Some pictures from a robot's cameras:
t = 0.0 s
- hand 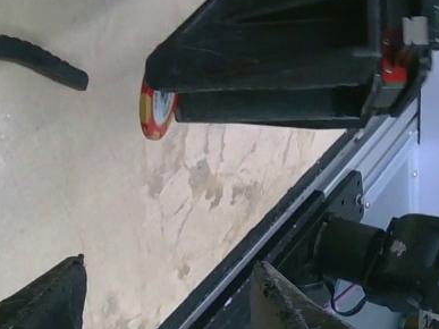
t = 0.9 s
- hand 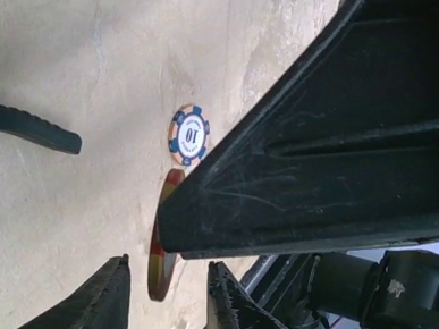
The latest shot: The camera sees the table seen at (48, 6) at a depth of 8.9 in.
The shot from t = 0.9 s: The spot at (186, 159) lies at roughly 12.7 in from the camera.
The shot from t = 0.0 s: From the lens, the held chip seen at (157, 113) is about 7.7 in away.
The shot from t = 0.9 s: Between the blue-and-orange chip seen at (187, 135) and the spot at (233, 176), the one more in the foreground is the spot at (233, 176).
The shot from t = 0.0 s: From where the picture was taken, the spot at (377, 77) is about 6.7 in away.
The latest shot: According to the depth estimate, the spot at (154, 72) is 11.4 in from the camera.
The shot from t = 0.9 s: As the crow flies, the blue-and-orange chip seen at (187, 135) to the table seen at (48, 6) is 4.9 in.
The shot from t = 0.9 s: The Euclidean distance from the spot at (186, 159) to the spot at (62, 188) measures 3.8 in.
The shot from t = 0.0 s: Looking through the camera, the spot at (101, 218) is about 12.0 in away.
